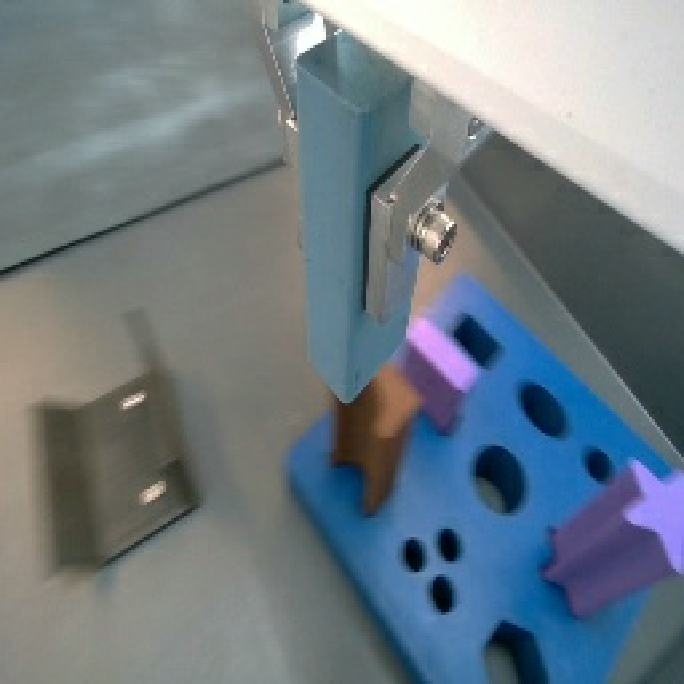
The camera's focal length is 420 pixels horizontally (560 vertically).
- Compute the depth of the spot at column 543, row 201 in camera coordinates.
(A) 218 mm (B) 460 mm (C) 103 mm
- (B) 460 mm
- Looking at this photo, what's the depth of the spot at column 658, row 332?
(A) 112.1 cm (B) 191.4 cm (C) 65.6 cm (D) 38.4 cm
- (D) 38.4 cm
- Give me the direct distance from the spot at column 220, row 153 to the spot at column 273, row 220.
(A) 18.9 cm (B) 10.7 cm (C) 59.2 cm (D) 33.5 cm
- (B) 10.7 cm
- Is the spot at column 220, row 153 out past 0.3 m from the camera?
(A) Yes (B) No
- (A) Yes
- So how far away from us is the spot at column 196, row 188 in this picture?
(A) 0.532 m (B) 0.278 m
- (A) 0.532 m
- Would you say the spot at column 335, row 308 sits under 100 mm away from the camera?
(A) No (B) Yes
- (A) No
